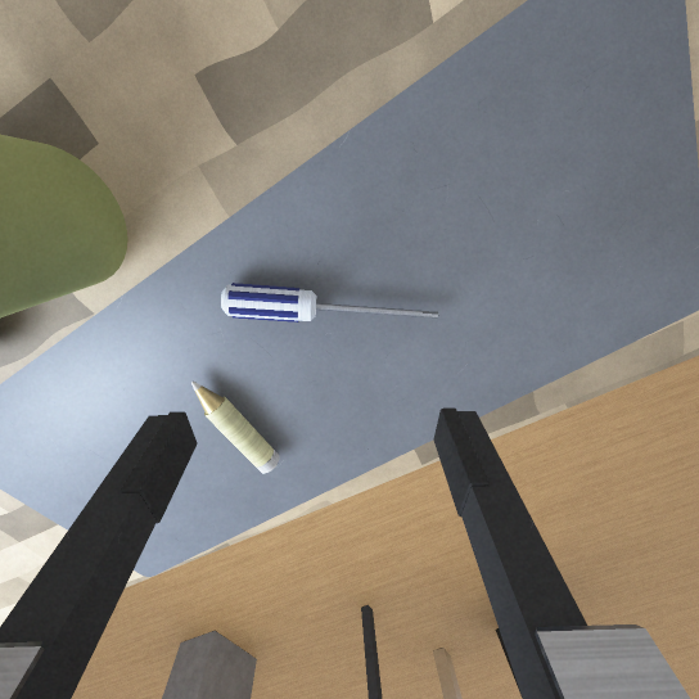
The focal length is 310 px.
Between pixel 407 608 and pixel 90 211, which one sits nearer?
pixel 90 211

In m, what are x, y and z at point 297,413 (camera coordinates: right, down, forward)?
(-0.039, 0.047, 0.229)

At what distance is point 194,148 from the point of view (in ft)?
0.517

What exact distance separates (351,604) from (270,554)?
0.578m

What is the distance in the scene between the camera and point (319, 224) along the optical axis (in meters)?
0.175

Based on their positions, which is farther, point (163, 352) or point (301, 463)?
point (301, 463)

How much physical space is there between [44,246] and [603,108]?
0.266m

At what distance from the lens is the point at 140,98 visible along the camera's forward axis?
14.8 centimetres

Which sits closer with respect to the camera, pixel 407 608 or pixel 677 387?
pixel 677 387

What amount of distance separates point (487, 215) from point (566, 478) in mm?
1507

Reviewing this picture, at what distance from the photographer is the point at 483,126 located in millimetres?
161

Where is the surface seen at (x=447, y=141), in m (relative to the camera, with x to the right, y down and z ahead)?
(0.051, -0.108, 0.162)

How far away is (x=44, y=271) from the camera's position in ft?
0.409

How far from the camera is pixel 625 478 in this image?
1.315m

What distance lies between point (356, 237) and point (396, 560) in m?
1.676

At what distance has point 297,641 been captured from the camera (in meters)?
1.723

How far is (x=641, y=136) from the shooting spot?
0.549ft
